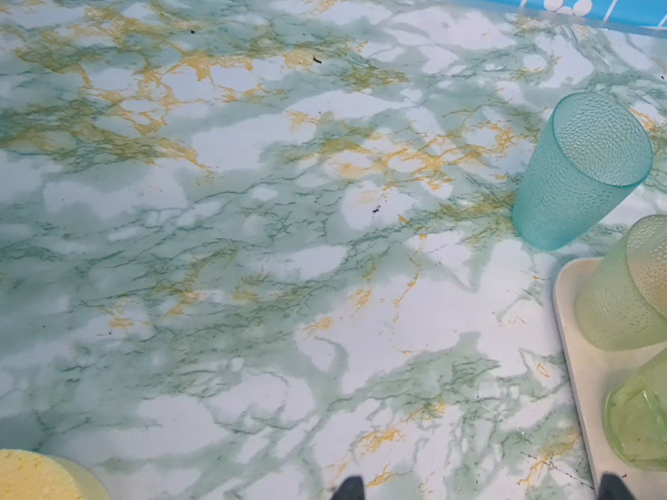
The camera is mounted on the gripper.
[INFO] distance from camera to point (458, 417): 0.333 metres.
[INFO] measured depth of point (291, 138): 0.428 metres.
[INFO] point (91, 478) depth from viewpoint: 0.318 metres.
[INFO] range to point (109, 313): 0.366 metres.
[INFO] point (244, 471) depth: 0.325 metres.
[INFO] Euclidean distance point (109, 313) to point (244, 471): 0.129 metres.
[INFO] nearer the camera, point (210, 479) or point (295, 1): Point (210, 479).
[INFO] distance from point (458, 417) to point (291, 138): 0.249 metres.
